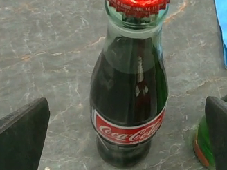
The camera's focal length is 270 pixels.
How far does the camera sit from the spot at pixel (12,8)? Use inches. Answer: 16.4 in
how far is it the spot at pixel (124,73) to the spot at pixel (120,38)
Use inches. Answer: 1.0 in
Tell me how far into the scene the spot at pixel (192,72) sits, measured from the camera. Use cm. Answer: 36.4 cm
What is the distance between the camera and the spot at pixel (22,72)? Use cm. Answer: 36.5 cm
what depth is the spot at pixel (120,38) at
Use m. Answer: 0.122 m
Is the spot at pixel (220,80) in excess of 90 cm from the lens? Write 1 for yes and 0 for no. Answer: 0
